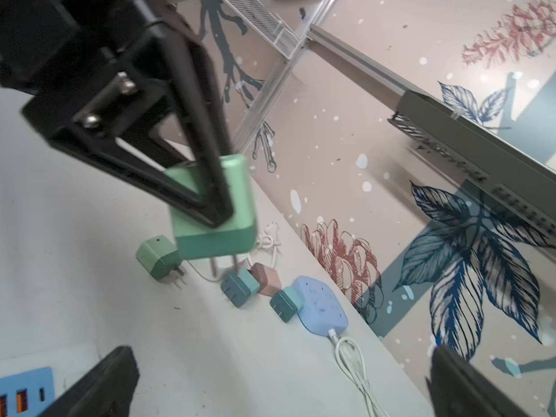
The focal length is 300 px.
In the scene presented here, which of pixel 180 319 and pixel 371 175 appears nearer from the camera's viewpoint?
pixel 180 319

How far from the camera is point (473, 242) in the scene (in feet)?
1.900

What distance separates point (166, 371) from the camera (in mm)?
307

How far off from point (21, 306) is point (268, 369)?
0.267 metres

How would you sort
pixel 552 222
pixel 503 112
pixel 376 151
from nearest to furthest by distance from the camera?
1. pixel 552 222
2. pixel 503 112
3. pixel 376 151

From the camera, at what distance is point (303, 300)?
0.510 m

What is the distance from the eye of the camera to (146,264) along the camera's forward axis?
0.379m

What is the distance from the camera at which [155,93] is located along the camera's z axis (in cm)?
12.0

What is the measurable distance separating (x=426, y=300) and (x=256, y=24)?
0.699m

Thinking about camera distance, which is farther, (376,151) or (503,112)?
(376,151)

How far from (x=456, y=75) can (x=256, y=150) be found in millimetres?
550

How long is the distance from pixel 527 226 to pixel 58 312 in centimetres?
70.2

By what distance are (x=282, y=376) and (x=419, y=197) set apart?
0.451 meters

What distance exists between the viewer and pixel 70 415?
0.070 meters

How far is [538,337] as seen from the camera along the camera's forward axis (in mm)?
513

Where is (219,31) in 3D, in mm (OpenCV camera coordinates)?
(-141, -403, 700)

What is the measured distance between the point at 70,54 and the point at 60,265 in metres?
0.285

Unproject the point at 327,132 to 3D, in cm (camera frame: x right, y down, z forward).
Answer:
(13.4, -19.3, 78.6)

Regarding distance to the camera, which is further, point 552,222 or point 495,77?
point 495,77

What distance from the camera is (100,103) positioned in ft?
0.383

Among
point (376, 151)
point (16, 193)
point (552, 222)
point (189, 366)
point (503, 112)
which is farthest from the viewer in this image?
point (376, 151)

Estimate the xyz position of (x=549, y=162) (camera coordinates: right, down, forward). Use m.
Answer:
(0.488, -0.079, 0.520)

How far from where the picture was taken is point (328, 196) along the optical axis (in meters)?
0.766
